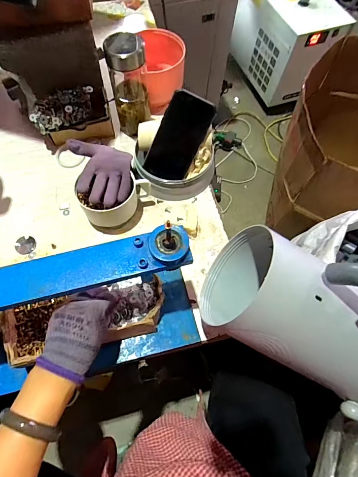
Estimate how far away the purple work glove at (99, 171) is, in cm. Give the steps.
Endpoints: (66, 142), (125, 200)
True size ≈ 15.1 cm
Apparent size = √((125 - 66)² + (200 - 142)²) = 83 px
Focal length ≈ 300 px
Distance from the camera = focal length × true size / apparent size = 300 × 15.1 / 83 = 54.6 cm
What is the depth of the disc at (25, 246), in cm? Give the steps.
Endpoints: (14, 245), (36, 245)
True size ≈ 4.1 cm
Apparent size = 36 - 14 = 22 px
Distance from the camera = focal length × true size / apparent size = 300 × 4.1 / 22 = 55.9 cm
